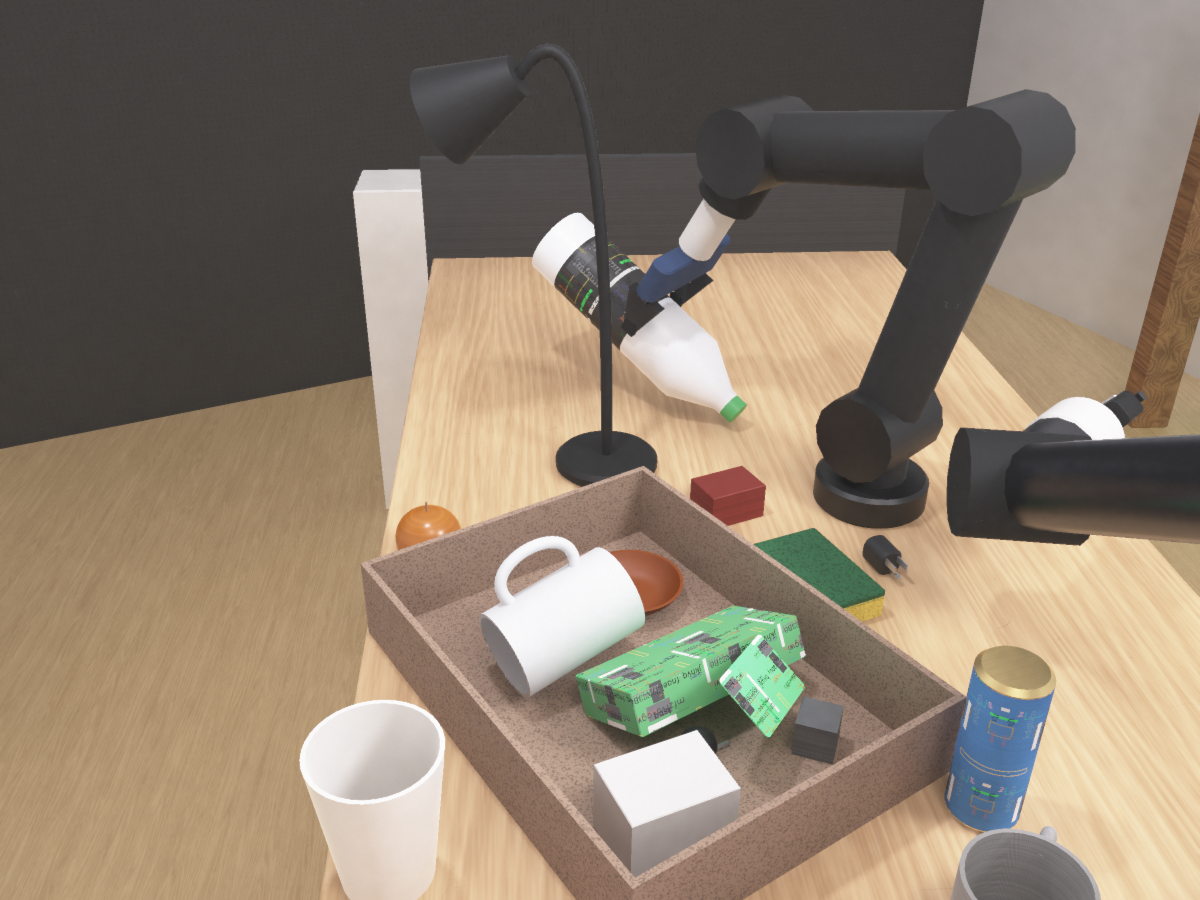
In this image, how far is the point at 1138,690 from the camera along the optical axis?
0.922 m

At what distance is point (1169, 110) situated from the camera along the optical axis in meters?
3.526

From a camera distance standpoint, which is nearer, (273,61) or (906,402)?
(906,402)

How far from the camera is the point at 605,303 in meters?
1.135

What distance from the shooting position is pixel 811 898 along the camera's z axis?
29.15 inches

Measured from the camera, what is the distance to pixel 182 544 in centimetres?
276.3

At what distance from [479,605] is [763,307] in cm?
81.5

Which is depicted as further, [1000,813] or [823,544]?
[823,544]

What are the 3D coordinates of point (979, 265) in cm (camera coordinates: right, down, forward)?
(33.7, -16.4, 97.8)

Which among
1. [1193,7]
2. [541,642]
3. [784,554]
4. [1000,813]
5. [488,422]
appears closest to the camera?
[1000,813]

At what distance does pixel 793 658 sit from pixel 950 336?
352 millimetres

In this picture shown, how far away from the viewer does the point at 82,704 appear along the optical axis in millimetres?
2260

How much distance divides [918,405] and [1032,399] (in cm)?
264.5

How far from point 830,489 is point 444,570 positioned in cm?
41.0

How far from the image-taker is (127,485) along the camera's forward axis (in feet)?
9.866

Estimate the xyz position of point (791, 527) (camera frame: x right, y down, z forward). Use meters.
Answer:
(0.197, 0.080, 1.133)

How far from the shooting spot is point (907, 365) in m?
1.048
